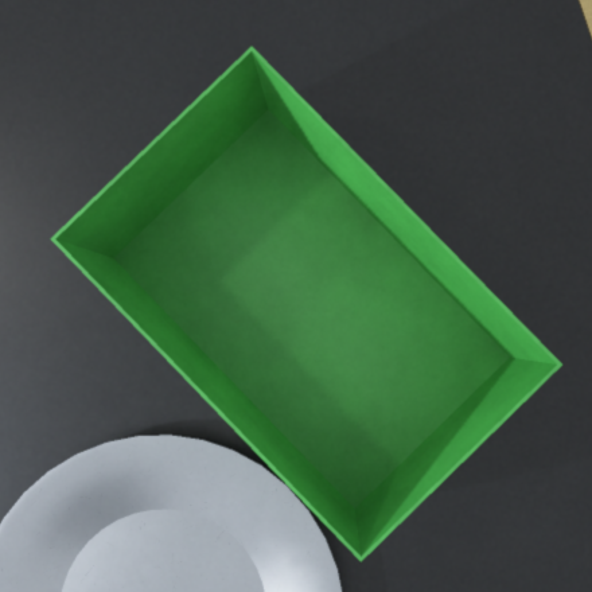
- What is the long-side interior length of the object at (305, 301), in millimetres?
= 223
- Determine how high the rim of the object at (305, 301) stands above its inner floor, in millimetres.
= 101
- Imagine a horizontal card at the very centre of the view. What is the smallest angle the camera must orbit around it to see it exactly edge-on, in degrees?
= 86
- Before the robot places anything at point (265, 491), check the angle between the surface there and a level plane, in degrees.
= 16
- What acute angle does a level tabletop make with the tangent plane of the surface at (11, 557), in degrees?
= 15
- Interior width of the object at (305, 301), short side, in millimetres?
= 139
